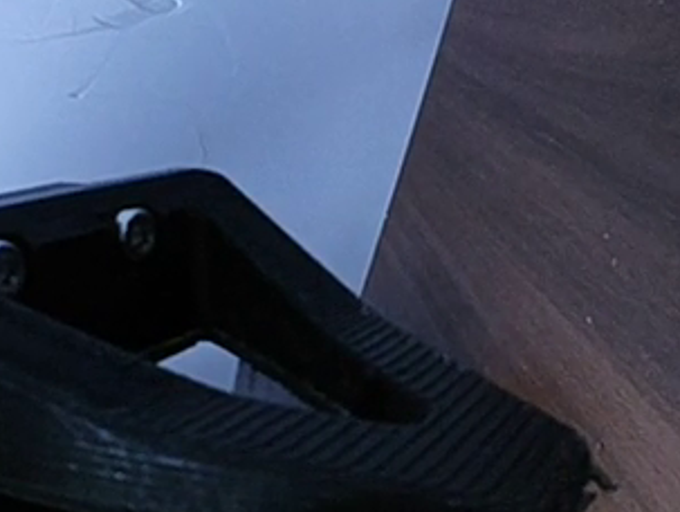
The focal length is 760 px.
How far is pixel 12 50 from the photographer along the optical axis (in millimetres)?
389

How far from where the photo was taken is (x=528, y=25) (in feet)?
0.934

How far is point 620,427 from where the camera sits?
8.12 inches

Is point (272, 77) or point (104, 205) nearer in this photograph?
point (104, 205)

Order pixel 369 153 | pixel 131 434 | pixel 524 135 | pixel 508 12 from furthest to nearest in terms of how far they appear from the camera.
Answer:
pixel 369 153 > pixel 508 12 > pixel 524 135 > pixel 131 434

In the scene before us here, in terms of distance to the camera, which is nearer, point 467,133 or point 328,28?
point 467,133

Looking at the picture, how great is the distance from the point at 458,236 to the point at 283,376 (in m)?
0.228

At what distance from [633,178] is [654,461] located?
83 millimetres

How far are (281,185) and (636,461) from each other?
1.006 ft

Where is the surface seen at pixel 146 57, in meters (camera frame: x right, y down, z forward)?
(-0.109, -0.110, 0.408)

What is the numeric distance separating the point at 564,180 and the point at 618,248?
40mm

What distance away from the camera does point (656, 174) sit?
0.207 meters

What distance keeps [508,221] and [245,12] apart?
209 millimetres

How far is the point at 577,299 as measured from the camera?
0.771 feet

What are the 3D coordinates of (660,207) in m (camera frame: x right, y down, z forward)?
(0.091, -0.013, 0.203)

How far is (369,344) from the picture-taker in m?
0.094

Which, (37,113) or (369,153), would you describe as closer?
(37,113)

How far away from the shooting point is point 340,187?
46.9 cm

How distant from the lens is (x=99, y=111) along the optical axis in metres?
0.417

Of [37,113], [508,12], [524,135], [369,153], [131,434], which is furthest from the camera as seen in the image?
[369,153]

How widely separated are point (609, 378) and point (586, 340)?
17 mm

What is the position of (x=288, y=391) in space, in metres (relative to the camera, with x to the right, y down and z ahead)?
(-0.007, 0.018, 0.100)

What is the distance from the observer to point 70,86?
40.7cm
